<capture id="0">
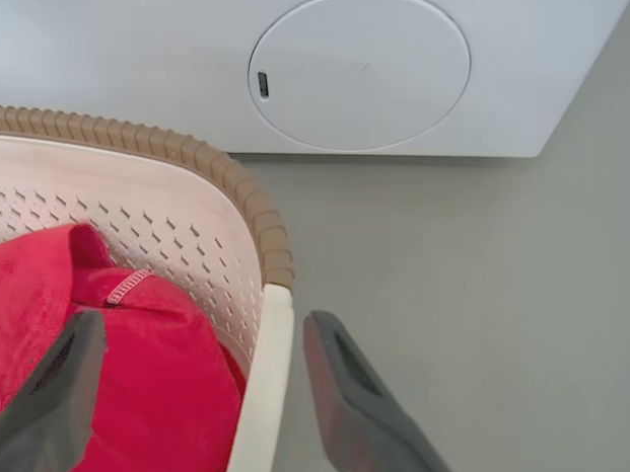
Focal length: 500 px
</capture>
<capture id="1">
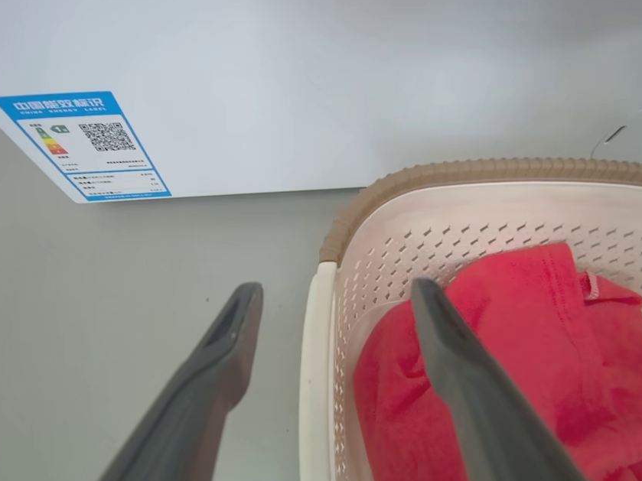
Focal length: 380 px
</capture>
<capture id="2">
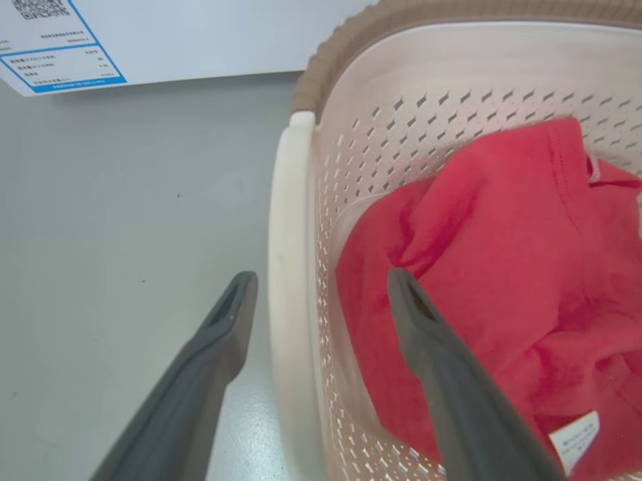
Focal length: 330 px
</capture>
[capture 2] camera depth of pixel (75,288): 25.9 centimeters.
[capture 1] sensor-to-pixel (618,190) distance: 20.5 centimeters.
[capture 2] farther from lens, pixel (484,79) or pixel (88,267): Pixel (88,267).
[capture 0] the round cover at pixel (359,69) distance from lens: 34.0 centimeters.
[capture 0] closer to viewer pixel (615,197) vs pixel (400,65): Pixel (400,65).
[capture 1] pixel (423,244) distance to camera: 23.3 centimeters.
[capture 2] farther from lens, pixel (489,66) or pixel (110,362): Pixel (110,362).
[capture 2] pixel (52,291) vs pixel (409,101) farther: Pixel (52,291).
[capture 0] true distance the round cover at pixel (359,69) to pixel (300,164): 10.7 centimeters.
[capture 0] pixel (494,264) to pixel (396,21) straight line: 19.8 centimeters.
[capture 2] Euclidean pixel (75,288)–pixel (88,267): 2.1 centimeters.
